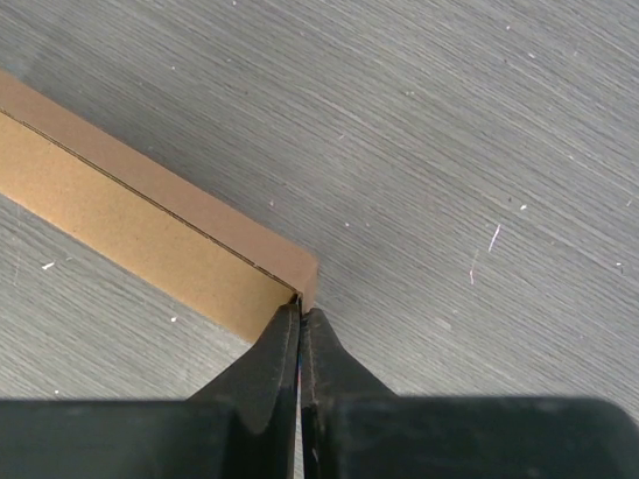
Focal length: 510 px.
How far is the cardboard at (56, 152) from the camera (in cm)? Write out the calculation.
Actual size ≈ 3.3 cm
Endpoints: (24, 207), (78, 117)
Size in pixels = √((78 − 24)² + (207 − 117)²) = 105 px
Depth = focal length × actual size / size in pixels = 510 × 3.3 / 105 = 16.0 cm
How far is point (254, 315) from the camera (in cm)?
15.1
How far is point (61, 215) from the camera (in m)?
0.154
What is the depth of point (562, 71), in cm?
29.7
